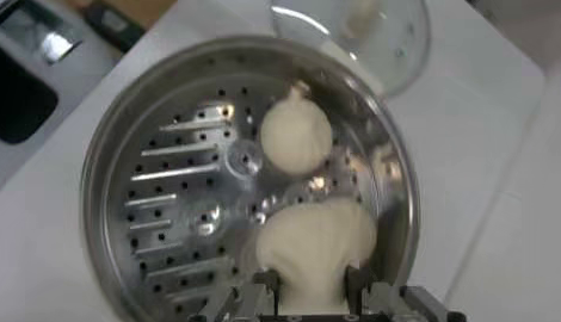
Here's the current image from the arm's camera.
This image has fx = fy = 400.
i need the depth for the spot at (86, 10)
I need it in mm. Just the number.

1299

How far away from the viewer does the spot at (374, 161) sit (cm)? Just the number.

41.6

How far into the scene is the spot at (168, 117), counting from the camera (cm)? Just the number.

40.8

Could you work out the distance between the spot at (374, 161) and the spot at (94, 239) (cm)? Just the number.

27.4

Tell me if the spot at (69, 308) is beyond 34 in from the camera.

No.

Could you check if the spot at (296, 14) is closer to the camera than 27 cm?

No.

